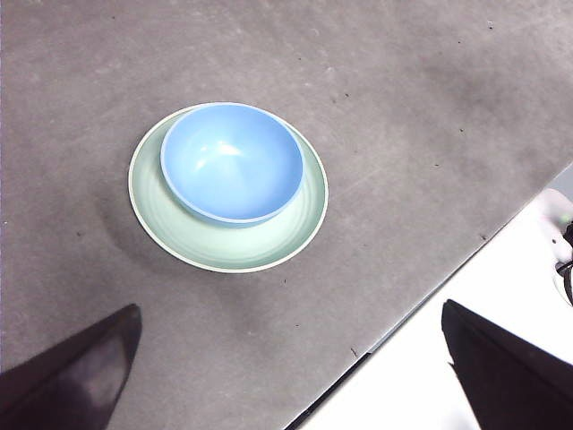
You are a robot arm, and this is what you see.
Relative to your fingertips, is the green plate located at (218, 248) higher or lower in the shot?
higher
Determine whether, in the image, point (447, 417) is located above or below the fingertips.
below
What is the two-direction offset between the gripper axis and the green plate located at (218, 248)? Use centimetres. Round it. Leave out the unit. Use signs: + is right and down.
-7, 10
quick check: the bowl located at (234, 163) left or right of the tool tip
left
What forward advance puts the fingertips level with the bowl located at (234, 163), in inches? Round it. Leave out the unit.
13
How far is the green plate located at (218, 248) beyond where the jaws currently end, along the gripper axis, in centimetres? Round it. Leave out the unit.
25
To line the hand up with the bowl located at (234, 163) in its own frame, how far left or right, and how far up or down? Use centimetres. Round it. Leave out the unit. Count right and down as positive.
-7, 3
